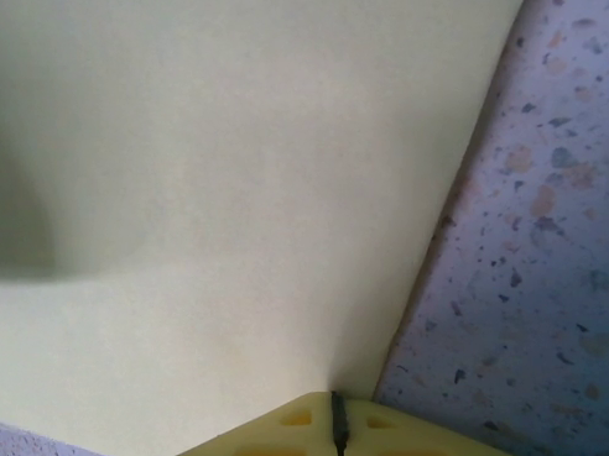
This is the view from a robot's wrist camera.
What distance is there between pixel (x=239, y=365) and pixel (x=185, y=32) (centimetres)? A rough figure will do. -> 7 cm
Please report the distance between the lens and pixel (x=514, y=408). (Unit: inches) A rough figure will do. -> 3 in
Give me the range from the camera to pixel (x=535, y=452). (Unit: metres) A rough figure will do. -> 0.07 m
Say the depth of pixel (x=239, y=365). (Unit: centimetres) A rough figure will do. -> 11 cm
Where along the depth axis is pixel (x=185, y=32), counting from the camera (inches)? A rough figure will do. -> 4 in
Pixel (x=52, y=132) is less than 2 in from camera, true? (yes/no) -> no
